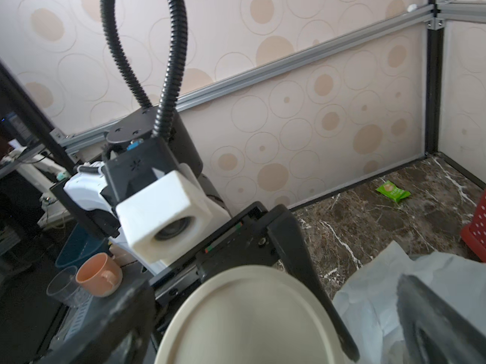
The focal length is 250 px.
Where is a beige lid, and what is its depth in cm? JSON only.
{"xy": [252, 323], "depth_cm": 11.4}
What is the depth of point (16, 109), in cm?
56.9
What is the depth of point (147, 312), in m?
0.09
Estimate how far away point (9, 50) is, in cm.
53.8
